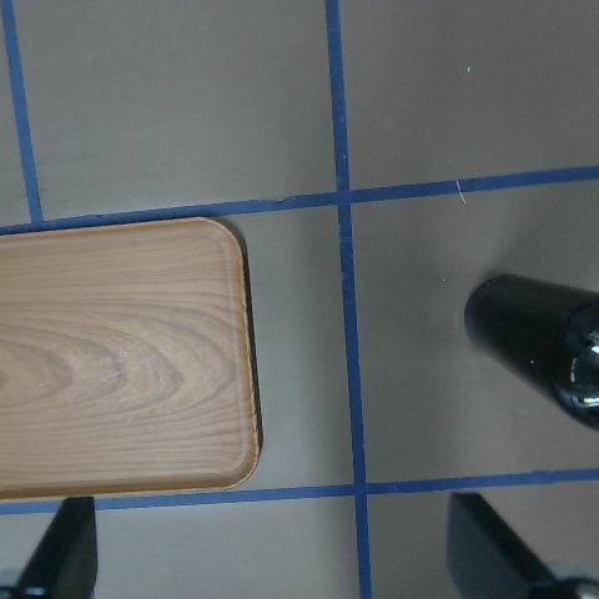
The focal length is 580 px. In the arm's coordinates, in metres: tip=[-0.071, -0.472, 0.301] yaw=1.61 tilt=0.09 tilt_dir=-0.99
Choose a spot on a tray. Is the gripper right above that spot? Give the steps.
Tray: at (60, 362)
Going straight down, the gripper lands at: (267, 315)
Error right in the picture ≈ -0.171 m
Error up in the picture ≈ -0.040 m
Picture right, in the arm's axes = (cos(yaw), sin(yaw)) = (cos(1.61), sin(1.61)) = (-0.039, 0.999)
Picture up, in the arm's axes = (-sin(yaw), cos(yaw)) = (-0.999, -0.039)
Move = error right × picture right + error up × picture up = -0.171 × (-0.039, 0.999) + (-0.040) × (-0.999, -0.039) = (0.047, -0.169) m
Target = tip + move = (-0.071, -0.472) + (0.047, -0.169) = (-0.024, -0.641) m
Distance to move = √(0.047² + (-0.169)²) = 0.175 m
Lined up (within 0.02 m)? 0.175 ≥ 0.02, so no
